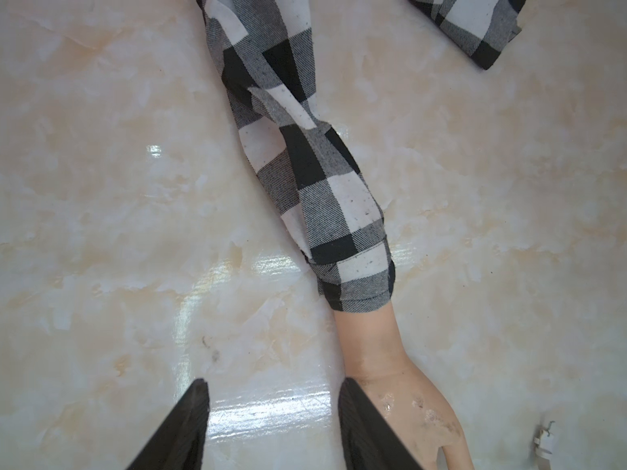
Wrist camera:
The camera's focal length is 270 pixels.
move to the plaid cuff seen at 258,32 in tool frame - 0.6 inches to the left, 4.9 inches up and 6.9 inches forward.
